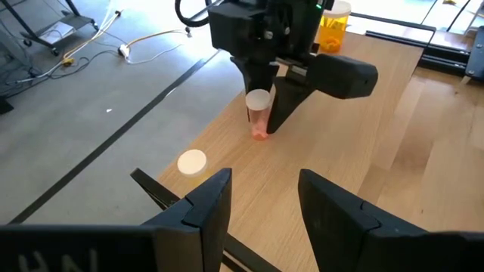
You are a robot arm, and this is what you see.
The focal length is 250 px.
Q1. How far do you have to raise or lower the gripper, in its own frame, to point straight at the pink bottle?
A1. up 3 millimetres

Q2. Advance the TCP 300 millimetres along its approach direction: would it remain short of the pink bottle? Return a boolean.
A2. false

